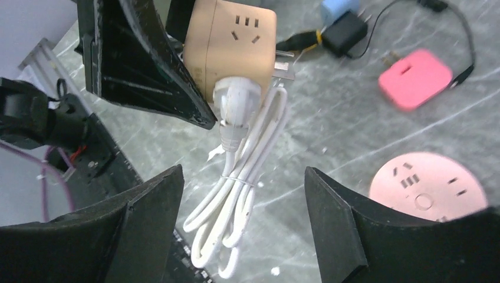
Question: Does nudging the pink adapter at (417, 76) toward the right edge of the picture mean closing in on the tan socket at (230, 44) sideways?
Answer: no

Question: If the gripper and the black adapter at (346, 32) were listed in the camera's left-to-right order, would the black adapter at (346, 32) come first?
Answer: no

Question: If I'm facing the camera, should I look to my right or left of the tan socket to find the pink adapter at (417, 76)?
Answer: left

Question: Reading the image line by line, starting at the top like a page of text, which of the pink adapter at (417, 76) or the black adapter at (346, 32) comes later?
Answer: the pink adapter

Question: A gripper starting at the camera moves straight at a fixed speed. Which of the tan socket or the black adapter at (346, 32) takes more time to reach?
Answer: the black adapter

